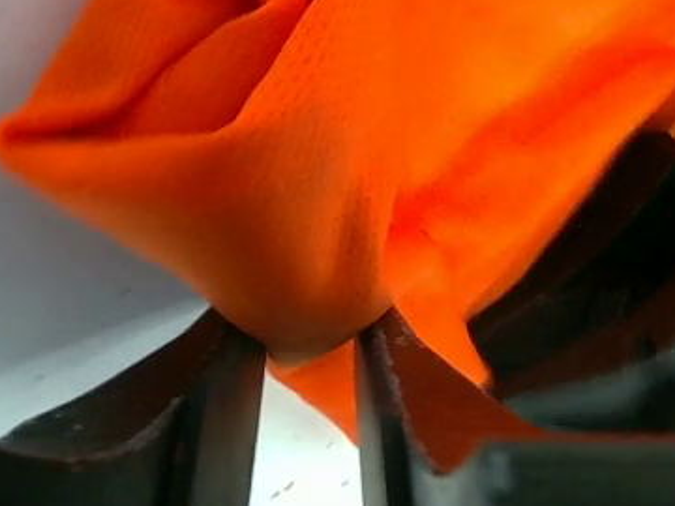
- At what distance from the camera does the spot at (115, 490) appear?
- 7.1 cm
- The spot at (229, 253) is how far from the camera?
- 10.9 cm
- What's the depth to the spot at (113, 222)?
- 10.2 cm
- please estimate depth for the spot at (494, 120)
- 15.7 cm
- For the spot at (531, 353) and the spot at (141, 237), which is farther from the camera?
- The spot at (531, 353)
